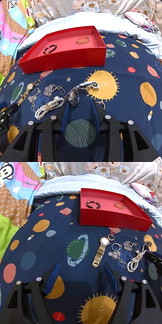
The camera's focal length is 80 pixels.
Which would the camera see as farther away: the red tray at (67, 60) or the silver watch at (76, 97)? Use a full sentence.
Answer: Given the red tray at (67, 60) and the silver watch at (76, 97), the farther one from the lens is the red tray.
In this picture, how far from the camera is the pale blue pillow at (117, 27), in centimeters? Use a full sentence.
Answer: The camera sees the pale blue pillow at (117, 27) at a depth of 31.1 centimeters.
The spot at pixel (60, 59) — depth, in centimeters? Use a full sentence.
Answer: In camera coordinates, the spot at pixel (60, 59) has a depth of 16.1 centimeters.
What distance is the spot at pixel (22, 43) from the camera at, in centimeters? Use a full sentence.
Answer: From the lens, the spot at pixel (22, 43) is about 40.2 centimeters away.
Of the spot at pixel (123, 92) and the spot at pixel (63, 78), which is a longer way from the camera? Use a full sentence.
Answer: Between the spot at pixel (63, 78) and the spot at pixel (123, 92), the one that lies farther from the camera is the spot at pixel (63, 78).
